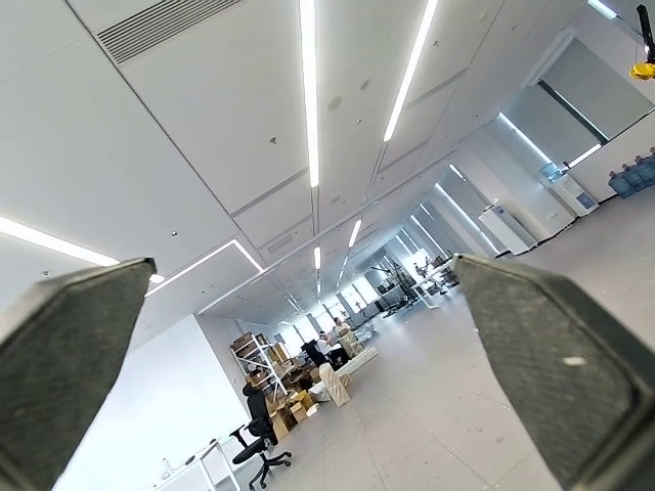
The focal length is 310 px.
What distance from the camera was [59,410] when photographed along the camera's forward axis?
6.0cm

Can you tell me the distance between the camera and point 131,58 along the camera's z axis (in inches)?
58.32

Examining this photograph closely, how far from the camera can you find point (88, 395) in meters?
0.07

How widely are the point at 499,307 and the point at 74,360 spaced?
9.4 cm

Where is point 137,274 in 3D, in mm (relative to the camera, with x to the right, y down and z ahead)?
(-51, 4, 83)

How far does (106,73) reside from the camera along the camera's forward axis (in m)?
1.47

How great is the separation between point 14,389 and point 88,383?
17 millimetres

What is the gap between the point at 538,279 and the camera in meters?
0.06

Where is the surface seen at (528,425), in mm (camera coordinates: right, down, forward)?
(46, 38, 70)

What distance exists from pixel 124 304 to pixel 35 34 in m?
1.81

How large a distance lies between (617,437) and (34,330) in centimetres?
10.1

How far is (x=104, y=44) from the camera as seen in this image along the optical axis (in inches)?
53.90

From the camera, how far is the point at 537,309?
6.3 centimetres

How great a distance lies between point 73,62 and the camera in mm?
1352

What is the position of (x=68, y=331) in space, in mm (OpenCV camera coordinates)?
(-52, 15, 62)

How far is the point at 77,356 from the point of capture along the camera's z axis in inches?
2.52
